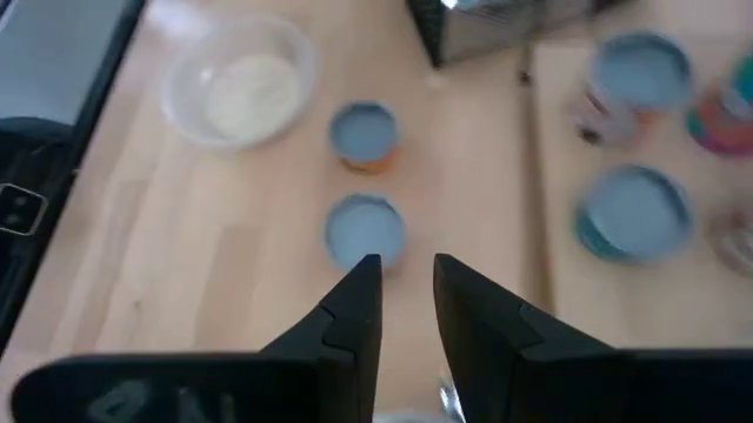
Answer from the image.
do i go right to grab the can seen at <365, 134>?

No

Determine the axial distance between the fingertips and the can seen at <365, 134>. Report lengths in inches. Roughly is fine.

10

